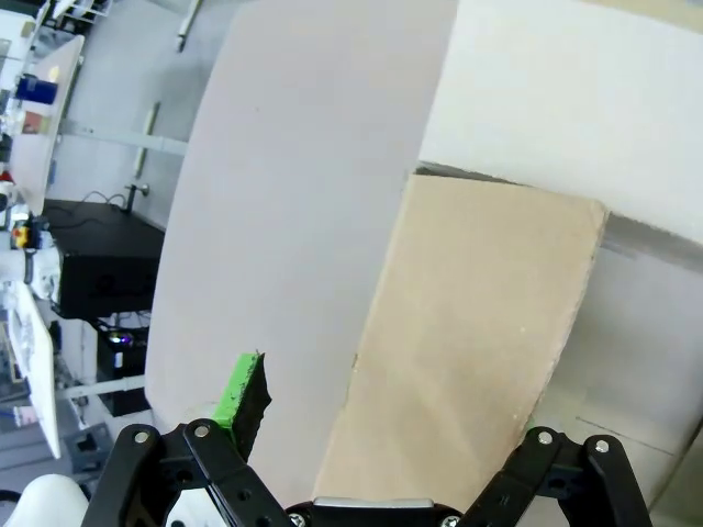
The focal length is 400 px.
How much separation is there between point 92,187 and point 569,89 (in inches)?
120.33

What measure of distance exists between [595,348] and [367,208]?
0.674 feet

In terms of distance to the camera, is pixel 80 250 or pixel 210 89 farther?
pixel 80 250

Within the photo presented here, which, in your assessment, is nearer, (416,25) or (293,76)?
(416,25)

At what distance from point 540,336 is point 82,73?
3.95m

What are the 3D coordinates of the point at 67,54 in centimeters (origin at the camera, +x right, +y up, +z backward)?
(-86.1, 65.2, -86.0)

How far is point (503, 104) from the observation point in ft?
0.52

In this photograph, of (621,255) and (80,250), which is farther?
(80,250)

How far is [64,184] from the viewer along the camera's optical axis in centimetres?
276.0

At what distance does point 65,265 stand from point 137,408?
89.9 cm

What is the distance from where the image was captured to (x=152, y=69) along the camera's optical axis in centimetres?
194.5

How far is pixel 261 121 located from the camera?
1.293ft

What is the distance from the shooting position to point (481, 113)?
0.17 m

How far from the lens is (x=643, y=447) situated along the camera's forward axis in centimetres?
20.2

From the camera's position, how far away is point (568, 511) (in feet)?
0.29

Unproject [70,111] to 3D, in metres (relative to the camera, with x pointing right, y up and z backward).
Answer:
(-2.521, 1.418, -2.756)

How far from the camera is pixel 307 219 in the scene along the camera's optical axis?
0.36 m

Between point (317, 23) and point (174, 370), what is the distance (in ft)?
1.50

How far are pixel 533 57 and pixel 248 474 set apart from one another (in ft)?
0.62

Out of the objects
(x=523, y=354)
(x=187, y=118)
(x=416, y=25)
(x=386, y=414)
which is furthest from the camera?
(x=187, y=118)

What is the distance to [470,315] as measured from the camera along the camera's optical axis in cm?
17.3

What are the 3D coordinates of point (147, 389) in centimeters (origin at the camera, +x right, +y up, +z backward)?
(-31.1, -18.3, -53.7)

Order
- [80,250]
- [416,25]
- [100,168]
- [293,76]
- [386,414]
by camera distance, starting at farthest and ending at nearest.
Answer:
[100,168] > [80,250] > [293,76] > [416,25] > [386,414]
